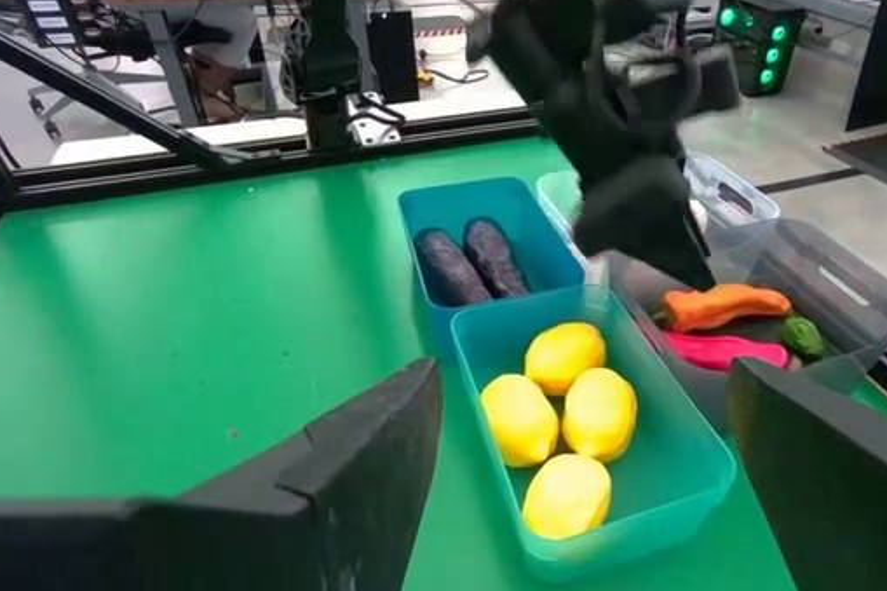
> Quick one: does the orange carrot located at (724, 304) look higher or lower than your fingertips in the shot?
The orange carrot located at (724, 304) is higher in the shot.
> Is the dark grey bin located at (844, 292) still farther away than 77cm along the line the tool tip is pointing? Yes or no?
no
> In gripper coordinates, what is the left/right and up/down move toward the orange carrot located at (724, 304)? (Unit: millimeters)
In the tool frame, pointing the fingers straight at the orange carrot located at (724, 304) calls for a shift of 159mm right and 127mm down.
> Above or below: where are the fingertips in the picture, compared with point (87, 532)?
The fingertips appear above point (87, 532) in the picture.
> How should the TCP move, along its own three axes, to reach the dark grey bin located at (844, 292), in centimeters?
It's 25.3cm right, 11.0cm down and 34.5cm forward in the gripper's frame.
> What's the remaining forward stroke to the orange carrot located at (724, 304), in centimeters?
Looks like 36.1cm.
